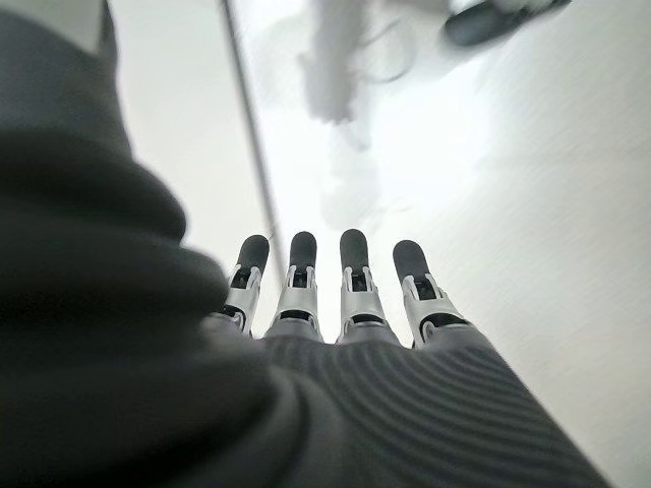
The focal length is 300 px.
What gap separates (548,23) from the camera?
38.7 cm

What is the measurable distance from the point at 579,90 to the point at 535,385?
0.528m

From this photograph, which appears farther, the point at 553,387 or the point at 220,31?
the point at 553,387

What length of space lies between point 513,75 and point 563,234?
254mm

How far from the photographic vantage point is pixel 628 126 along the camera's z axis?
0.402 m

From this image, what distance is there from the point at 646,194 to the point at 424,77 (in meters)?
0.363

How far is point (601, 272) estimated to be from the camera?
47.7 cm

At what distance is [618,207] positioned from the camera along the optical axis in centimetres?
43.9

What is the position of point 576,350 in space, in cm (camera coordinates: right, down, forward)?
(50.0, 19.1, 53.9)

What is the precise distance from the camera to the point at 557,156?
1.435ft

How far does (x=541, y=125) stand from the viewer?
42.9cm

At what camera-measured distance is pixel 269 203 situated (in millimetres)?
557

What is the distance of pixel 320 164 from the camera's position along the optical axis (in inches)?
20.41

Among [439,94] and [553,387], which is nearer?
[439,94]

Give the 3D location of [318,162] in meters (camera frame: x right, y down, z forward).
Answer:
(0.033, -0.143, 0.518)

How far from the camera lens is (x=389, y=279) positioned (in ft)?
1.869

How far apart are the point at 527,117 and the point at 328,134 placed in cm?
28.7

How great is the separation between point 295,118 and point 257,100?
0.227ft

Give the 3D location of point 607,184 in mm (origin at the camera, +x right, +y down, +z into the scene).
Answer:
(449, -88, 433)

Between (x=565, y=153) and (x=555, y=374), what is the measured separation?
41.6cm
